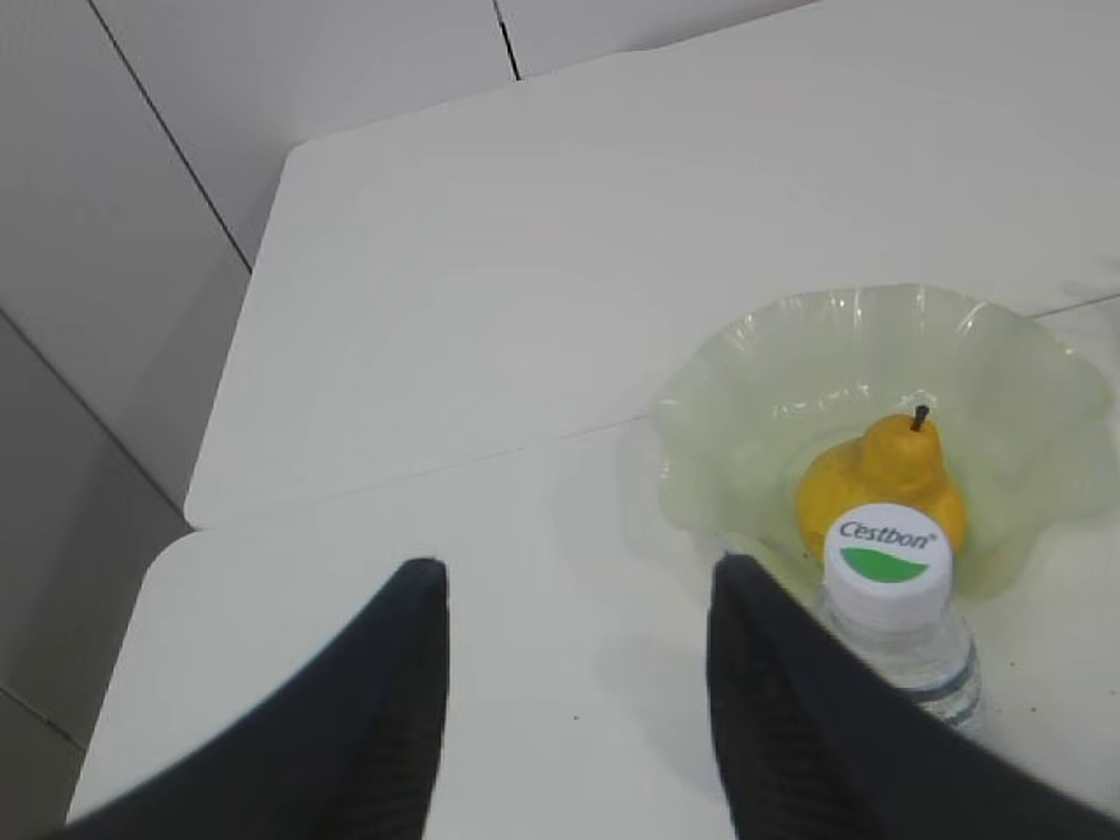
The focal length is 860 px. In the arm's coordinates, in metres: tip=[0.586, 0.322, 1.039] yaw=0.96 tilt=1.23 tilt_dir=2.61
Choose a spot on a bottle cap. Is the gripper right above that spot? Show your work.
Bottle cap: pixel (886, 557)
Where the gripper would land: below the image
Offset right in the image ≈ 0.065 m
Offset up in the image ≈ 0.073 m
Image right, in the arm's axes = (cos(yaw), sin(yaw)) = (cos(0.96), sin(0.96)) = (0.574, 0.819)
Image up, in the arm's axes = (-sin(yaw), cos(yaw)) = (-0.819, 0.574)
Move = offset right · image right + offset up · image up = 0.065 · (0.574, 0.819) + 0.073 · (-0.819, 0.574) = (-0.022, 0.095) m
Target = tip + move = (0.586, 0.322) + (-0.022, 0.095) = (0.564, 0.417) m
Distance to move = √((-0.022)² + 0.095²) = 0.098 m
Lined up (within 0.02 m)? 0.098 ≥ 0.02, so no
